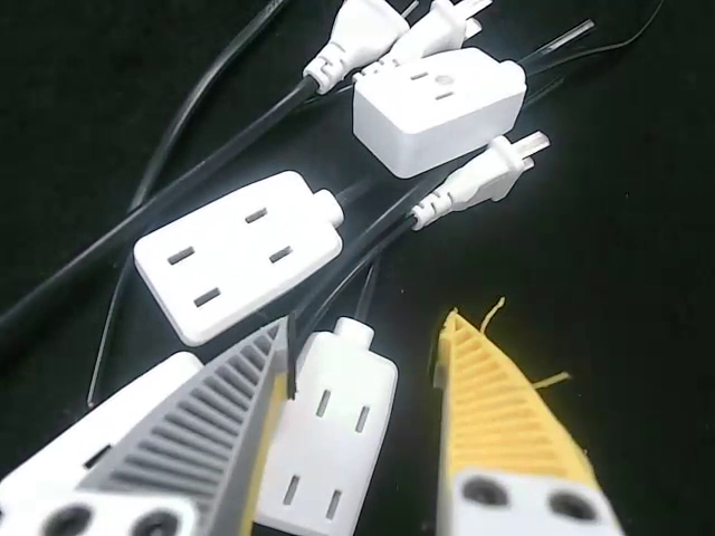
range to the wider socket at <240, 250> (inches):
5.2
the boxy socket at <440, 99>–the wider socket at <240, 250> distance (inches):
2.8
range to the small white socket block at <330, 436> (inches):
5.1
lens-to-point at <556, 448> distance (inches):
3.4
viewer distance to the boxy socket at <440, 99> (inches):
5.8
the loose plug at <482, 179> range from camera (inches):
6.3
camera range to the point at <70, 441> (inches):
4.5
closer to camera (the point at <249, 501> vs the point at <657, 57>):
point at <249, 501>
